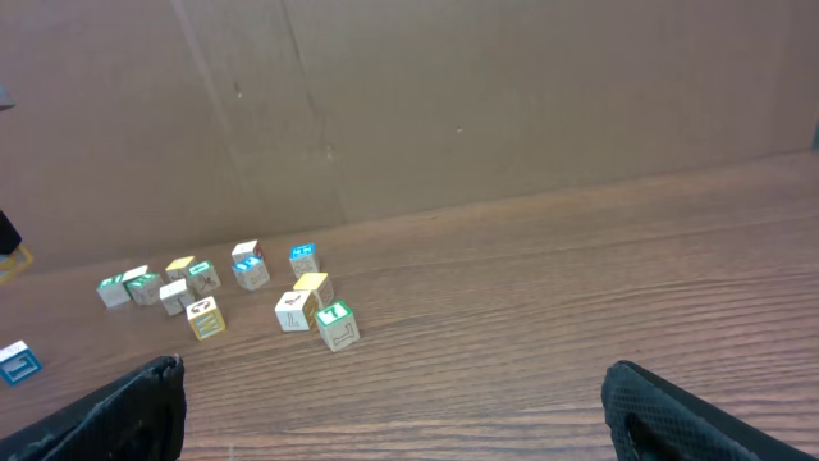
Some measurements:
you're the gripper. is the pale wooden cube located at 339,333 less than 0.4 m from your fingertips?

yes

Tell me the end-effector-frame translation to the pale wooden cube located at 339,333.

left 0.063 m, then down 0.178 m, then forward 0.238 m

